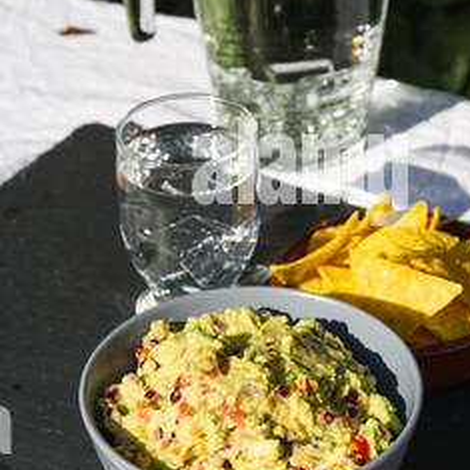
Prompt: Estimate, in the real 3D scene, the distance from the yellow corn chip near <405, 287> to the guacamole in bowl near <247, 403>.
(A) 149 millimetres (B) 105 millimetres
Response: A

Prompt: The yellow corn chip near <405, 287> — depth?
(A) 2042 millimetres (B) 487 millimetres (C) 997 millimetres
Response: C

